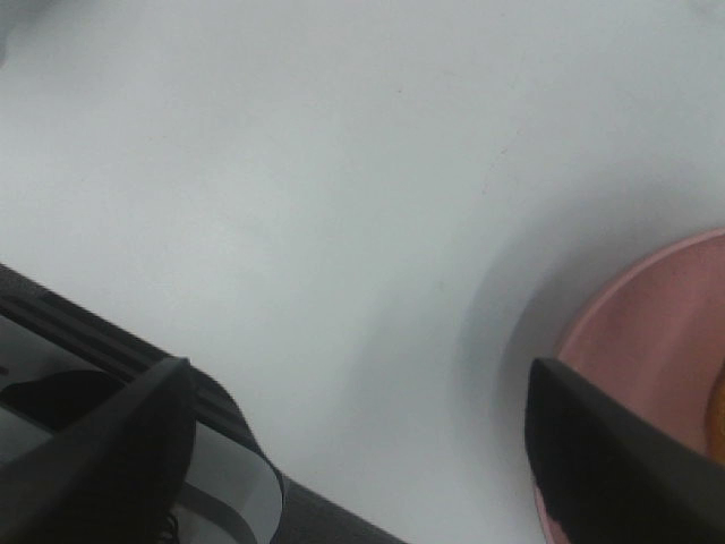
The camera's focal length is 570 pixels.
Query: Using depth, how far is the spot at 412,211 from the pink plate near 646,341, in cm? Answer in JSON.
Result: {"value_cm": 12.3}
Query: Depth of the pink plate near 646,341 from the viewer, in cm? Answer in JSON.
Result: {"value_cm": 26.2}
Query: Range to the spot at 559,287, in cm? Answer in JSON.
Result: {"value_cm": 27.5}
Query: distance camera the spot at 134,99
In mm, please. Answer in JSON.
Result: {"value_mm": 275}
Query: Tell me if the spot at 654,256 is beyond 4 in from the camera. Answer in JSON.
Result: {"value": true}
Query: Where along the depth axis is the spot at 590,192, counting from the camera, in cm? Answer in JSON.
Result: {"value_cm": 27.7}
